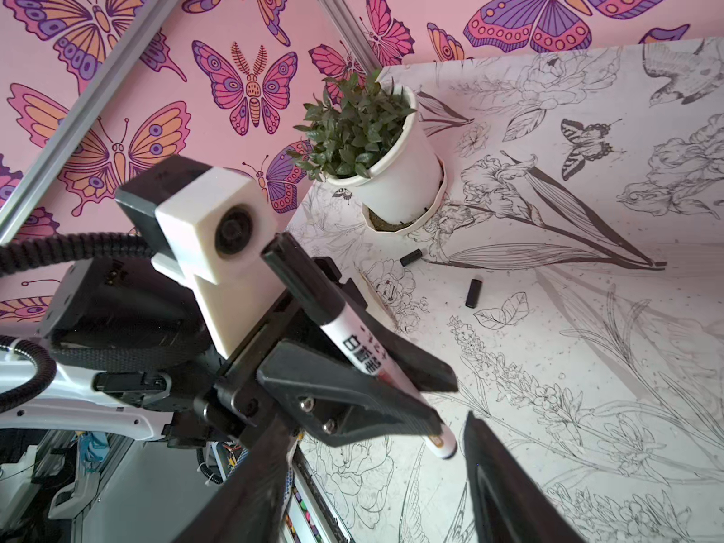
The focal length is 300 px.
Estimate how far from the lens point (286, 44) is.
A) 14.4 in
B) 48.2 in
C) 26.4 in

C

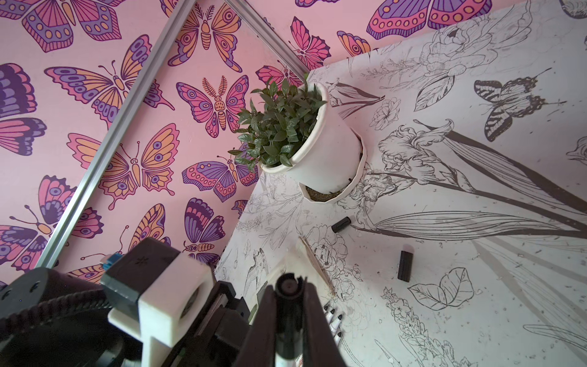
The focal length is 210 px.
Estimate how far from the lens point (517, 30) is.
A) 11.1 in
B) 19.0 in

A

